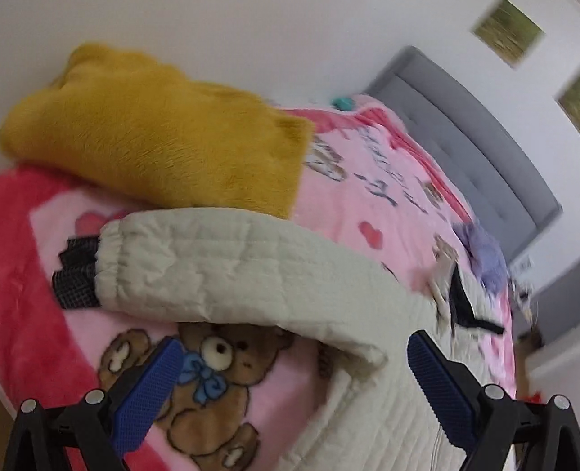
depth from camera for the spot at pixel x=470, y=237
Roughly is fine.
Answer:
Depth: 1033 millimeters.
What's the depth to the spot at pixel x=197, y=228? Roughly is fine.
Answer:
About 307 millimeters.
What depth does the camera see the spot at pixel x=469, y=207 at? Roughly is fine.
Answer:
Looks like 1467 millimeters.
